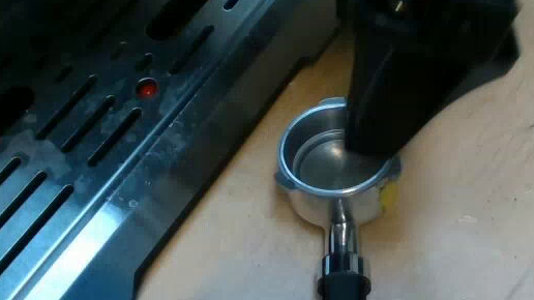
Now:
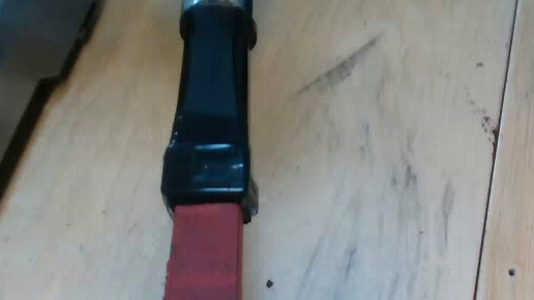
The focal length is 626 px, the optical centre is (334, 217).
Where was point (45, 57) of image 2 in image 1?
[309, 37]
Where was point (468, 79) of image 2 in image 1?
out of view
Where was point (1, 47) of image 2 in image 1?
[281, 19]
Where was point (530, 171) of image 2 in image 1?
out of view
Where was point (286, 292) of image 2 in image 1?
out of view
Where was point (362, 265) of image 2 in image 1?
out of view
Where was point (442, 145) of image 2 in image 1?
out of view
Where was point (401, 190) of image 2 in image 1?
out of view
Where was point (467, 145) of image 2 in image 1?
out of view
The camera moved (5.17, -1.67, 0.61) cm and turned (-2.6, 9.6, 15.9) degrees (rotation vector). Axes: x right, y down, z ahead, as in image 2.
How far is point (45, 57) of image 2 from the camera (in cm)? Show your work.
Match in image 1: (309, 37)
Lens distortion: small
With the camera's turn undone = (309, 37) rotated by (2.6, -9.6, -15.9) degrees = (147, 30)
Disparity in x = 147 − 45 = 102 px
Pixels from centre = 147 − 334 = -187 px
Depth = (focal length × move right − pixels from centre × move ahead) / disparity = (626 × 5.17 − (-187) × 0.61) / 102 = (3236.42 − (-114.07)) / 102 = 3350.49 / 102 = 32.8 cm
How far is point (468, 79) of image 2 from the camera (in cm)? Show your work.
Match in image 1: out of view, so can't triangulate
Estimated depth ≈ 36.5 cm
